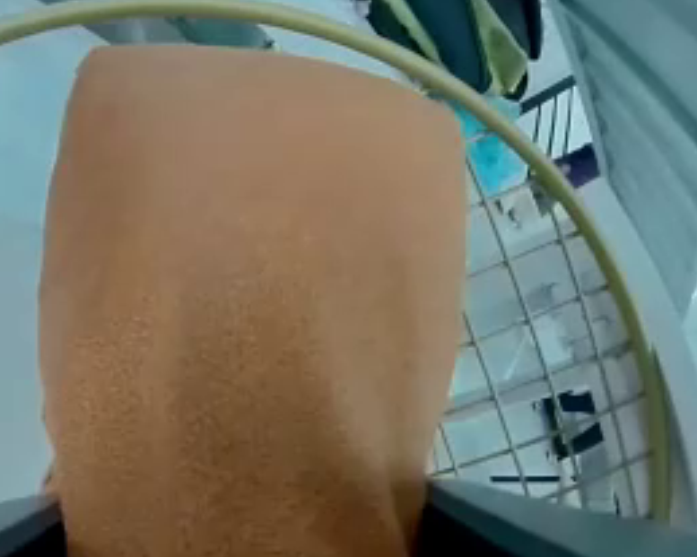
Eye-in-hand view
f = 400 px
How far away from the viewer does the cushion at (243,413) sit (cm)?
8.6 cm.

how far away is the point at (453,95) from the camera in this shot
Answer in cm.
24.2 cm.

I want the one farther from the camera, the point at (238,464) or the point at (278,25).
The point at (278,25).

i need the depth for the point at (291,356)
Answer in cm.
9.2 cm.

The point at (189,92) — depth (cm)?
9.4 cm.

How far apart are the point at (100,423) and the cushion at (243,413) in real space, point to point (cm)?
3.3 cm.

